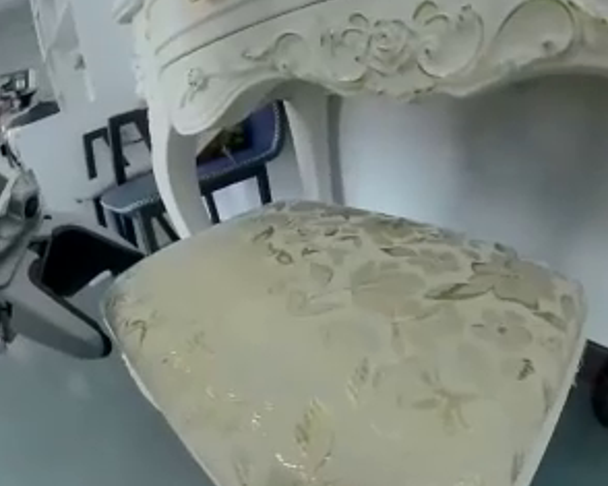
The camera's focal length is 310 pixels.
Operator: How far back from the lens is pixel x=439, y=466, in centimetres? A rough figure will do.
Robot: Estimated at 7 cm.
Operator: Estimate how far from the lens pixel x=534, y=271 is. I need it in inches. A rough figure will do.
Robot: 5 in from the camera.
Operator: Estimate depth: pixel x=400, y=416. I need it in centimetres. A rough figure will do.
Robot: Roughly 8 cm.
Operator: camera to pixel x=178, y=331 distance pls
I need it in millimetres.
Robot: It's roughly 139 mm from the lens.
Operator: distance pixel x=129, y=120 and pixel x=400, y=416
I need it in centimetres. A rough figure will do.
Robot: Looks like 116 cm.
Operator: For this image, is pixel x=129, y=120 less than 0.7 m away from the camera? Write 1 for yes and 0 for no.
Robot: 0
